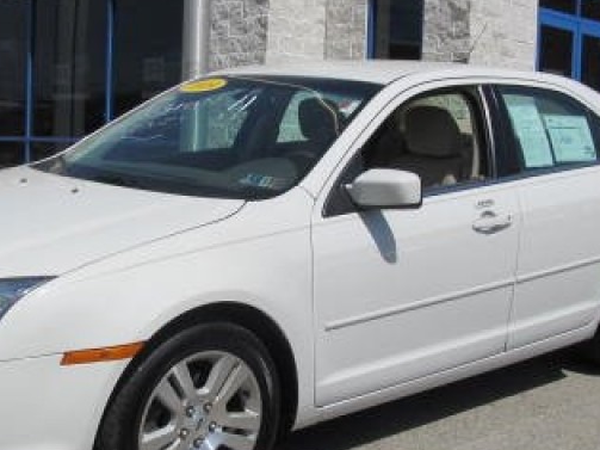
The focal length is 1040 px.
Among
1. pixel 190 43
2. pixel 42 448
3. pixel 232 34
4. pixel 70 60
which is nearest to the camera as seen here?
pixel 42 448

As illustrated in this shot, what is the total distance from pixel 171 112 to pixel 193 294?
1719mm

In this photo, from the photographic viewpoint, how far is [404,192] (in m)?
3.91

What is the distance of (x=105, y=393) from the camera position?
3.28m

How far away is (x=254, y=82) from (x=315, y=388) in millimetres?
1637

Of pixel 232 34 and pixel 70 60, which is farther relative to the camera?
pixel 70 60

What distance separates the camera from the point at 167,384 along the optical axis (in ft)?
11.4

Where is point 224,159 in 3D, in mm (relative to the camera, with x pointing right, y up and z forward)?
(-317, 277, 4375)

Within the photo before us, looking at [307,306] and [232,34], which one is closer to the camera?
[307,306]

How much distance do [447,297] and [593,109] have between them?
1830 mm

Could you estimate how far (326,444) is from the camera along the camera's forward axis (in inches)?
176

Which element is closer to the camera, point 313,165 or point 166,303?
point 166,303

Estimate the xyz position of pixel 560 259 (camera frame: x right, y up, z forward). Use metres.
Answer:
(1.22, -0.16, 5.00)

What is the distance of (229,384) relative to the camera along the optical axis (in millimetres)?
3618

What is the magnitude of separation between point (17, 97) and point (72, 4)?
79.0 inches

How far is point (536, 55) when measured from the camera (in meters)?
12.6

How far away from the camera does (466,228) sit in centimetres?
445

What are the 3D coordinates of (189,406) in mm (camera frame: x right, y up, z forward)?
(-378, -617, 3540)

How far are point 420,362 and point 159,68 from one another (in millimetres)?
9720

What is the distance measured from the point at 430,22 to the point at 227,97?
7.13m

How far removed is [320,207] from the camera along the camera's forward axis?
3.95 metres

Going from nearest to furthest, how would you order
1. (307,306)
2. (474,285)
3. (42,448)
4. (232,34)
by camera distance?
(42,448), (307,306), (474,285), (232,34)

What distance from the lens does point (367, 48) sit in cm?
1213
